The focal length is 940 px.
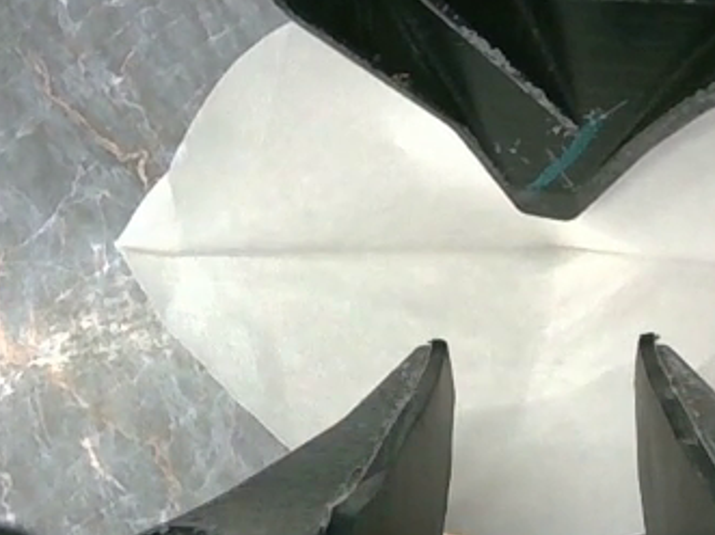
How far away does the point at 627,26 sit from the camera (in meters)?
0.112

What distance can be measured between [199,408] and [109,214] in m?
0.085

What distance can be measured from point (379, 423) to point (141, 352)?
0.276 m

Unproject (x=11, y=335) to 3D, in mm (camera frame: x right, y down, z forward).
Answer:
(-124, 25, 379)

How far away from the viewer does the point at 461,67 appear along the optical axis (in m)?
0.138

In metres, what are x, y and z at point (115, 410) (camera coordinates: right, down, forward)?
(-0.086, 0.053, 0.368)

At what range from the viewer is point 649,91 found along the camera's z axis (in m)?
0.120

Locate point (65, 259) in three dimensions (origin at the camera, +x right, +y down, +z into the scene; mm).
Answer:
(-107, -3, 384)

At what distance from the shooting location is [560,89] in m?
0.130

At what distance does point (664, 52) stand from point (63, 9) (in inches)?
13.55

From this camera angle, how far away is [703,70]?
4.20 inches

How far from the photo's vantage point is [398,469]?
0.098 m

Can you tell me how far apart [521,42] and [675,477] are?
0.197 ft

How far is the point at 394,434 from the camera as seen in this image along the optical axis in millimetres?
105

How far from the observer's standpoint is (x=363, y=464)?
0.095 m

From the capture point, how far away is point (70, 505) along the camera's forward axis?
1.186 feet

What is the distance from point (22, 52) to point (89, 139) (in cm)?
4.7

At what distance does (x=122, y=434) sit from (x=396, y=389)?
0.870ft
